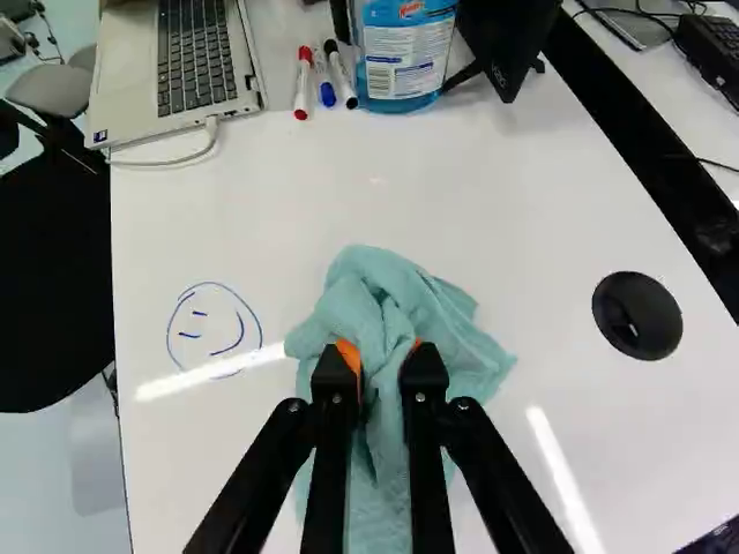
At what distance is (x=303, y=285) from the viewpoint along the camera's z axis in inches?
11.07

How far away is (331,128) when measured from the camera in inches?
13.56

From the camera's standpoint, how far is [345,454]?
0.346 feet

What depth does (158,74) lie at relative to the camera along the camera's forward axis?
1.181 ft

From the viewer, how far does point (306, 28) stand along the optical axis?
402 millimetres

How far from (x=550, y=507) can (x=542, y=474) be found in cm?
2.4

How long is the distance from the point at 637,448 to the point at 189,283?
17.48 inches

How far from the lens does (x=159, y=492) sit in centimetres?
22.1

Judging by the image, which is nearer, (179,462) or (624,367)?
(179,462)

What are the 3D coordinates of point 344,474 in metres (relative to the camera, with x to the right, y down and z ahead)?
(-0.012, 0.067, 0.099)

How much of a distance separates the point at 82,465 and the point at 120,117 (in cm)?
123.1

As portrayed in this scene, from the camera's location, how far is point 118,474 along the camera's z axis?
0.907 metres

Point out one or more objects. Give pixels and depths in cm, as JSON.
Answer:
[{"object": "counter", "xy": [520, 218], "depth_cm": 30.3}, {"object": "doodle", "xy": [214, 330], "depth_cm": 26.7}, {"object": "green towel", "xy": [404, 296], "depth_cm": 15.6}]

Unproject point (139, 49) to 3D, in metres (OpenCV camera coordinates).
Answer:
(-0.336, -0.336, 0.372)

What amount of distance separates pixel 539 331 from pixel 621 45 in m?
0.451

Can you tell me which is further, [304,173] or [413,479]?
[304,173]

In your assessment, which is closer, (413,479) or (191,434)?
(413,479)

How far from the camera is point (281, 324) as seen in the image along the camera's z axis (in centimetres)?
26.9
